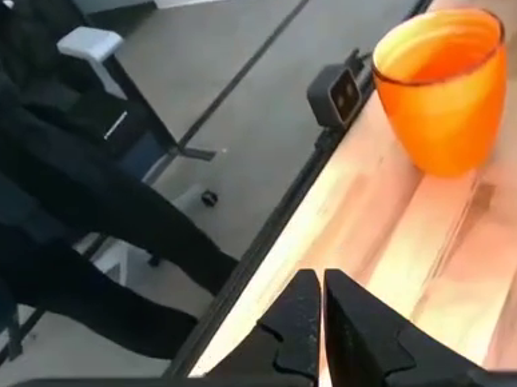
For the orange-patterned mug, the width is 0.08 m.
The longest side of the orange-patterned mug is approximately 0.12 m.
